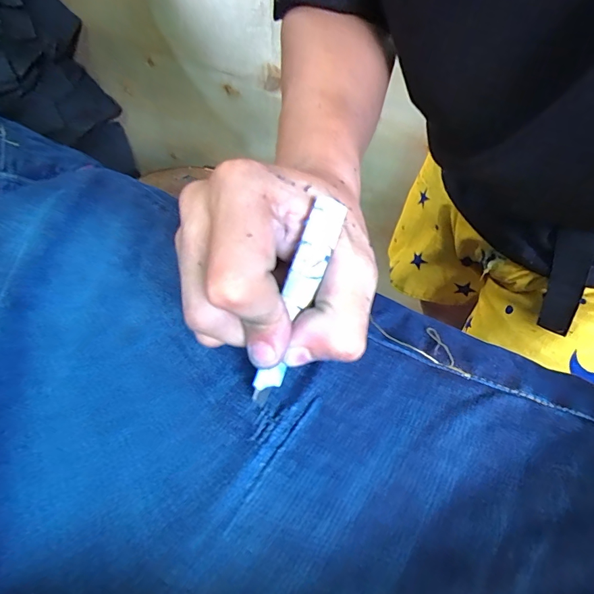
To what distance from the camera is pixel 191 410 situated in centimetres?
16.6

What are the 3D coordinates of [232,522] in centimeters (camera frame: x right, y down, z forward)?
(-2.3, 8.2, 13.8)

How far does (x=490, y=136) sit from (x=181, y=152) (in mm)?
1270

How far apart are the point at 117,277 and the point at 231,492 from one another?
135 millimetres

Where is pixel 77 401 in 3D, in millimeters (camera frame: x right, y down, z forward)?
(-97, 46, 167)

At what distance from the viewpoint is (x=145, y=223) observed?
26.1 centimetres

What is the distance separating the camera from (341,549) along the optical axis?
0.430 feet

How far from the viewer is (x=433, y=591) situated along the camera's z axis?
12.2 centimetres

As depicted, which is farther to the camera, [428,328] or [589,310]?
[589,310]

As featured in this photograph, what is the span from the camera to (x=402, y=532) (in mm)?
134

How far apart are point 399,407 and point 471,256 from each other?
36.4 centimetres

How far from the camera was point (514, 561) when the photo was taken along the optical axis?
12.6cm

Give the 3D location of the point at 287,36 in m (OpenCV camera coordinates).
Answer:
(-0.008, -0.218, 0.317)

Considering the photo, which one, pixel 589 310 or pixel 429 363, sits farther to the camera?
pixel 589 310

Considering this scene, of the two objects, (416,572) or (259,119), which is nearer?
(416,572)

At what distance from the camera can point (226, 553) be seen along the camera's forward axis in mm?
132

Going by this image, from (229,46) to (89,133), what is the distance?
54.5 cm

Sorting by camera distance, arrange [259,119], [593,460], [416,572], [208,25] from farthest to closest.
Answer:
[259,119] → [208,25] → [593,460] → [416,572]

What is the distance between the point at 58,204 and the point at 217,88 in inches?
38.31

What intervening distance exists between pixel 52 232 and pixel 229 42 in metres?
0.918

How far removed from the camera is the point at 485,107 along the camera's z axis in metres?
0.238

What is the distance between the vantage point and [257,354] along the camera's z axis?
0.152m

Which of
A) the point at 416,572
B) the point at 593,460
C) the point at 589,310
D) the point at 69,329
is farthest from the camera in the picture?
the point at 589,310
